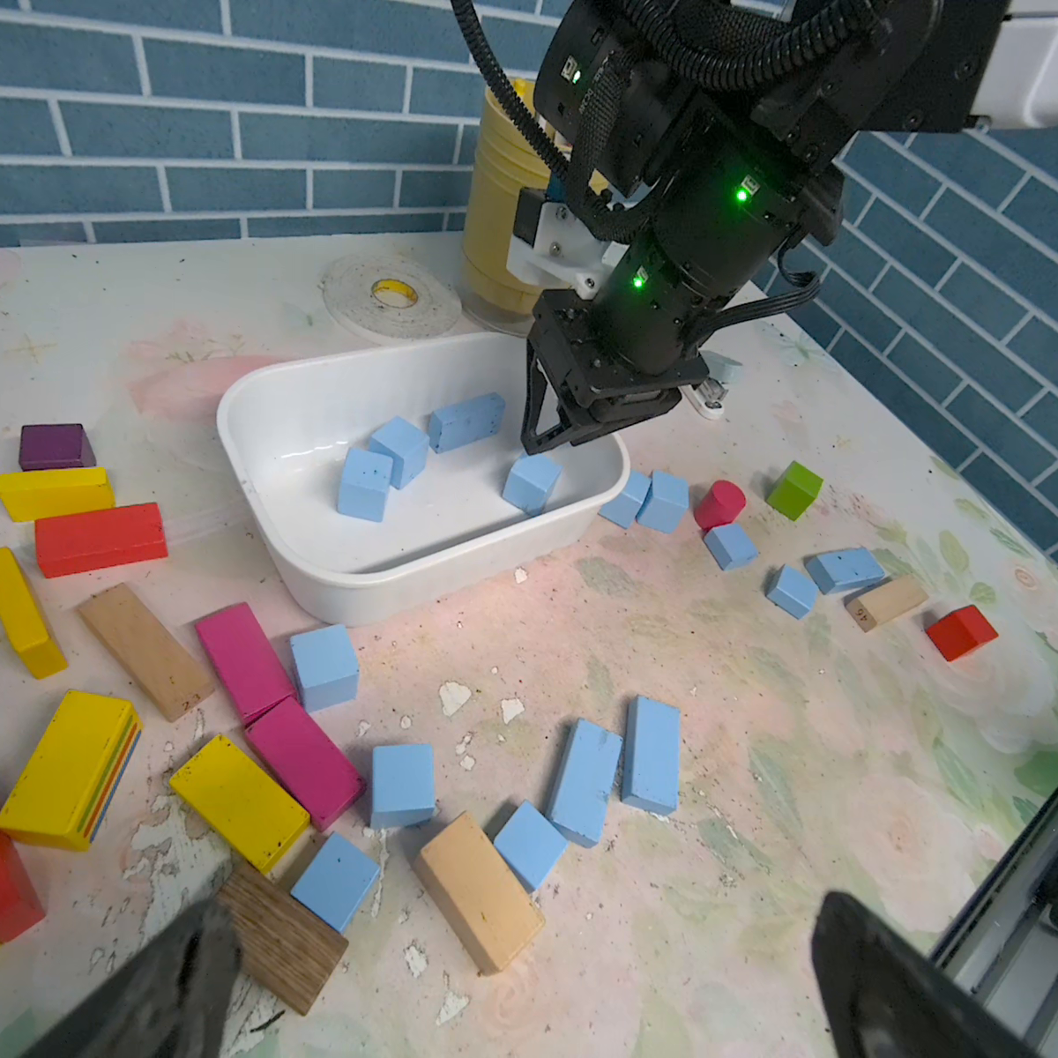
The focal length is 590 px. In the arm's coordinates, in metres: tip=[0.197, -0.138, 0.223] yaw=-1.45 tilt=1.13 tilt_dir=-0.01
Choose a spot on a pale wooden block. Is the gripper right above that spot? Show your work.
Pale wooden block: at (482, 894)
Going straight down, the gripper lands at: (388, 993)
Error right in the image ≈ 0.034 m
Error up in the image ≈ 0.033 m
Image right, in the arm's axes = (cos(yaw), sin(yaw)) = (cos(-1.45), sin(-1.45)) = (0.121, -0.993)
Image up, in the arm's axes = (-sin(yaw), cos(yaw)) = (0.993, 0.121)
Move = error right · image right + error up · image up = 0.034 · (0.121, -0.993) + 0.033 · (0.993, 0.121) = (0.037, -0.030) m
Goal = tip + move = (0.197, -0.138) + (0.037, -0.030) = (0.234, -0.168) m
Distance to move = √(0.037² + (-0.030)²) = 0.048 m
Lined up (within 0.02 m)? 0.048 ≥ 0.02, so no
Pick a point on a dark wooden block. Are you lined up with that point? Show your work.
Dark wooden block: at (280, 935)
Going straight down, the gripper lands at: (388, 993)
Error right in the image ≈ -0.049 m
Error up in the image ≈ 0.017 m
Image right, in the arm's axes = (cos(yaw), sin(yaw)) = (cos(-1.45), sin(-1.45)) = (0.121, -0.993)
Image up, in the arm's axes = (-sin(yaw), cos(yaw)) = (0.993, 0.121)
Move = error right · image right + error up · image up = -0.049 · (0.121, -0.993) + 0.017 · (0.993, 0.121) = (0.011, 0.051) m
Goal = tip + move = (0.197, -0.138) + (0.011, 0.051) = (0.208, -0.087) m
Distance to move = √(0.011² + 0.051²) = 0.052 m
Lined up (within 0.02 m)? 0.052 ≥ 0.02, so no
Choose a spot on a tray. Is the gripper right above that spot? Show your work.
Tray: at (425, 587)
Going straight down, the gripper lands at: (388, 993)
Error right in the image ≈ -0.006 m (measured in the arm's xy plane; from this camera angle, the point appears right of the landing spot)
Error up in the image ≈ 0.185 m
Image right, in the arm's axes = (cos(yaw), sin(yaw)) = (cos(-1.45), sin(-1.45)) = (0.121, -0.993)
Image up, in the arm's axes = (-sin(yaw), cos(yaw)) = (0.993, 0.121)
Move = error right · image right + error up · image up = -0.006 · (0.121, -0.993) + 0.185 · (0.993, 0.121) = (0.183, 0.028) m
Goal = tip + move = (0.197, -0.138) + (0.183, 0.028) = (0.380, -0.110) m
Distance to move = √(0.183² + 0.028²) = 0.185 m
Lined up (within 0.02 m)? 0.185 ≥ 0.02, so no
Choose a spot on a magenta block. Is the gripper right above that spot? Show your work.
Magenta block: at (242, 659)
Going straight down, the gripper lands at: (388, 993)
Error right in the image ≈ -0.096 m
Error up in the image ≈ 0.133 m
Image right, in the arm's axes = (cos(yaw), sin(yaw)) = (cos(-1.45), sin(-1.45)) = (0.121, -0.993)
Image up, in the arm's axes = (-sin(yaw), cos(yaw)) = (0.993, 0.121)
Move = error right · image right + error up · image up = -0.096 · (0.121, -0.993) + 0.133 · (0.993, 0.121) = (0.120, 0.111) m
Goal = tip + move = (0.197, -0.138) + (0.120, 0.111) = (0.317, -0.027) m
Distance to move = √(0.120² + 0.111²) = 0.163 m
Lined up (within 0.02 m)? 0.163 ≥ 0.02, so no
